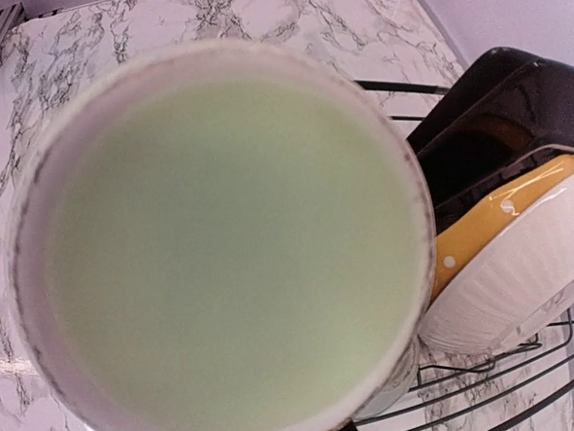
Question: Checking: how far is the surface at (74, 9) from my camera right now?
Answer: 38.3 centimeters.

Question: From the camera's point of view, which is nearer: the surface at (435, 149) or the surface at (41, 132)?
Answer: The surface at (435, 149).

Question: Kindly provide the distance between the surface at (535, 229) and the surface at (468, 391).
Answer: 21.1 centimeters.

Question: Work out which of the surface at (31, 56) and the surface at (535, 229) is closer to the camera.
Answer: The surface at (535, 229).

